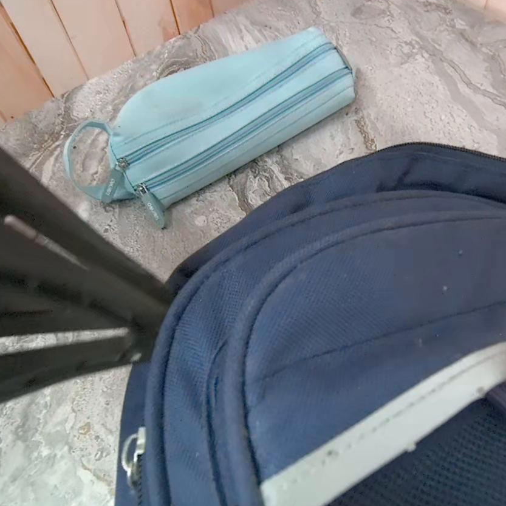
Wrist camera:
Judging from the image, the bag at pixel (221, 111) is about 0.24 metres long.
The bag at pixel (221, 111) has a depth from the camera of 0.35 metres.
